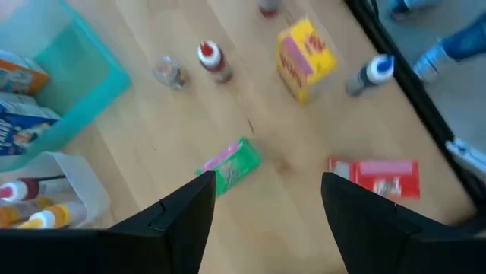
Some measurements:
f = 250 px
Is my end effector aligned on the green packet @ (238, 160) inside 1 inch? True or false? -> False
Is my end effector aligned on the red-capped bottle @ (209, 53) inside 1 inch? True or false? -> False
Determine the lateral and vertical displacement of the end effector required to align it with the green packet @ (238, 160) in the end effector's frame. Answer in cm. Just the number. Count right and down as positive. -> -1.8, 6.3
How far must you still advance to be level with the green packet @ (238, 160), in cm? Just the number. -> 16.0
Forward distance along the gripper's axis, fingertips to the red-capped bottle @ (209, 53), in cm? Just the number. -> 23.6
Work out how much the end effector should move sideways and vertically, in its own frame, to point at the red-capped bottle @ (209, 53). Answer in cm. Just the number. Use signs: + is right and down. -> -5.6, -5.1
